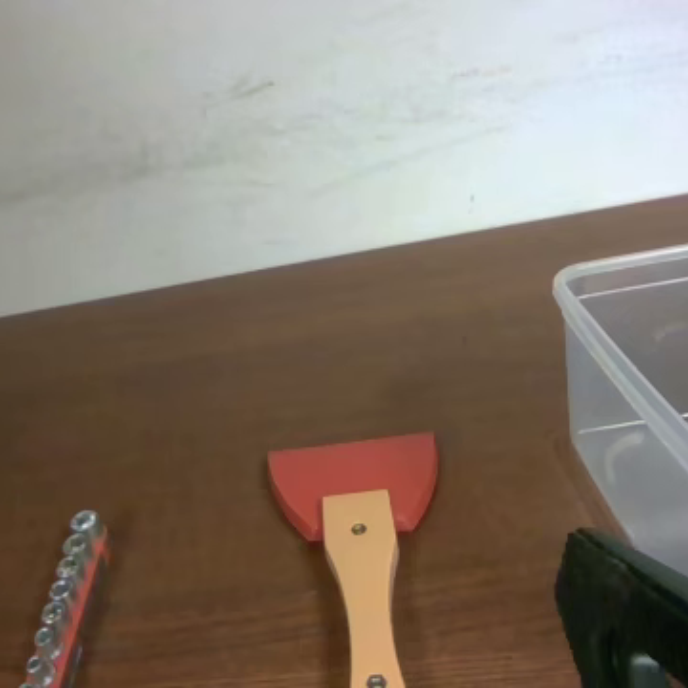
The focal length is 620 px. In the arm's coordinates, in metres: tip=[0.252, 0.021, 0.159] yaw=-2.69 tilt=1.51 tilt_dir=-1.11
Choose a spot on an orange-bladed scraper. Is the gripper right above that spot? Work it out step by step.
Orange-bladed scraper: at (354, 488)
Spot straight below the gripper: below the image
Offset right in the image ≈ 0.014 m
Offset up in the image ≈ 0.183 m
Image right, in the arm's axes = (cos(yaw), sin(yaw)) = (cos(-2.69), sin(-2.69)) = (-0.900, -0.436)
Image up, in the arm's axes = (-sin(yaw), cos(yaw)) = (0.436, -0.900)
Move = offset right × image right + offset up × image up = 0.014 × (-0.900, -0.436) + 0.183 × (0.436, -0.900) = (0.067, -0.171) m
New position = tip + move = (0.252, 0.021) + (0.067, -0.171) = (0.319, -0.150) m
Distance to move = √(0.067² + (-0.171)²) = 0.184 m
Lined up (within 0.02 m)? 0.184 ≥ 0.02, so no
